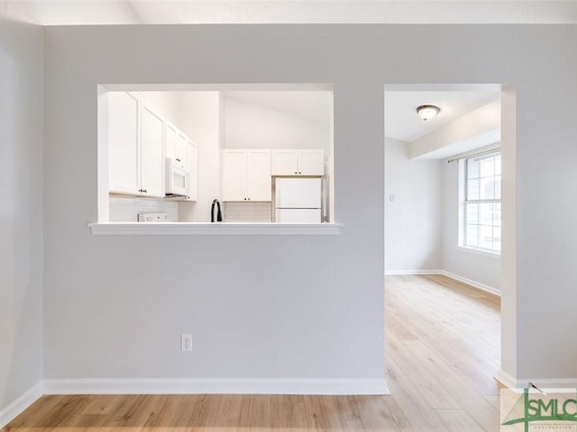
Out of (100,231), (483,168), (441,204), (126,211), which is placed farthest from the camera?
(441,204)

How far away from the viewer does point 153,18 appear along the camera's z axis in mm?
2882

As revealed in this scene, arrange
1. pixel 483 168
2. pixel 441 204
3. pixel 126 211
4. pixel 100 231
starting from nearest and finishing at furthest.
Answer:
pixel 100 231 < pixel 126 211 < pixel 483 168 < pixel 441 204

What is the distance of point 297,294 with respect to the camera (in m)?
2.22

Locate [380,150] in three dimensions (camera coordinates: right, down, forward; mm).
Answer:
(596, -427, 2215)

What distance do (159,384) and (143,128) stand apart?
2.04 m

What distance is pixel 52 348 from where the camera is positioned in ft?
7.09

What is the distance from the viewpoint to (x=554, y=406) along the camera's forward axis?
2.09m

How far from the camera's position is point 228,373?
220cm

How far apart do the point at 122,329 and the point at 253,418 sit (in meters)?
1.01

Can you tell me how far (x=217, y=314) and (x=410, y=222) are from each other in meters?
5.04

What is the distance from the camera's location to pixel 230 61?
7.25ft

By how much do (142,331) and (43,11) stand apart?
219 cm

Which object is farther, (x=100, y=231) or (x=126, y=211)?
(x=126, y=211)

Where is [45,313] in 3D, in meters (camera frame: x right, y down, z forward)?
(-1.58, 0.64, 2.15)

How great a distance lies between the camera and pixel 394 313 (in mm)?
3907

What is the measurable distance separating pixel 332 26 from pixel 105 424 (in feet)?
9.08

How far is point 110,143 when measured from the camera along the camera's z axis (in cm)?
236

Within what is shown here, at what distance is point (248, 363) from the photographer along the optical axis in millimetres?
2206

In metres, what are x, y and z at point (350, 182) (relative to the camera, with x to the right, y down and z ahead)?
(0.41, -0.22, 2.22)

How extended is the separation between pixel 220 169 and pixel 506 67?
4.01 m

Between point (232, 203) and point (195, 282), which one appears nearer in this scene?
point (195, 282)
